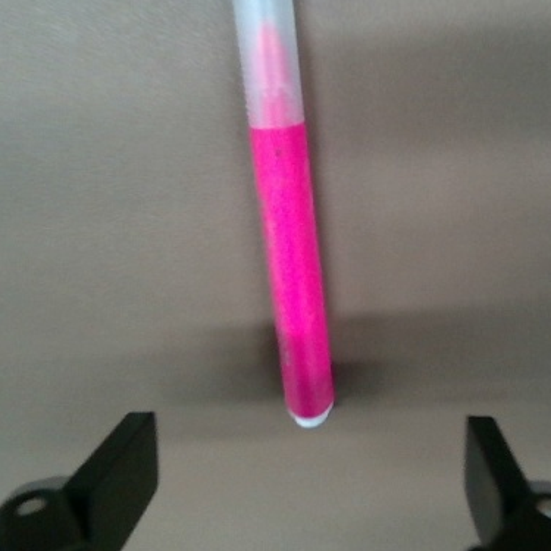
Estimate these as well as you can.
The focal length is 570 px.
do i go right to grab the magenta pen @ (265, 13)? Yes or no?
No.

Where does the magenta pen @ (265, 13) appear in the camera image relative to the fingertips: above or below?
Above.

